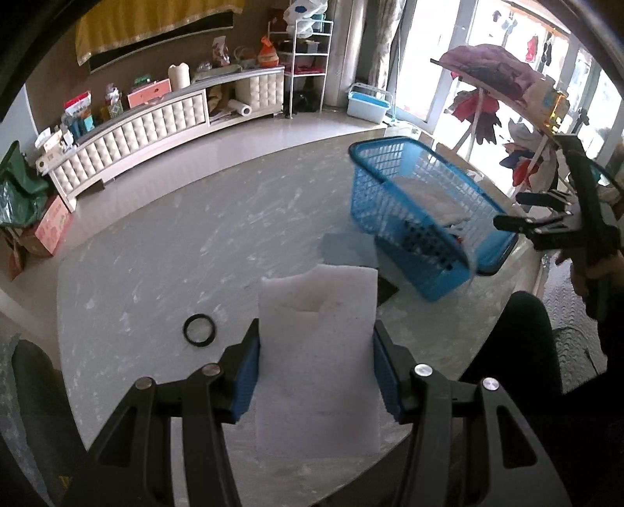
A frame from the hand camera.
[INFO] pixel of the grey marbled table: (176, 254)
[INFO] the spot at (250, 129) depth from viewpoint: 54.2 inches
